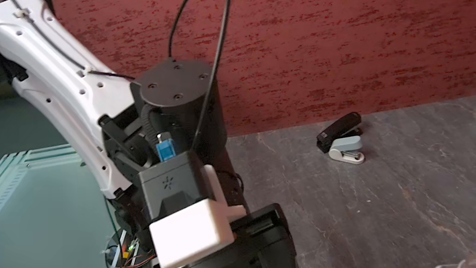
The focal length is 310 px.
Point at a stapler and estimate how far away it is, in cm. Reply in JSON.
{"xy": [339, 141], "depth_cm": 61.9}
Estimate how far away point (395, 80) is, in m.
0.733
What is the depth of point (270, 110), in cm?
77.7
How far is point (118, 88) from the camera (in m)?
0.302
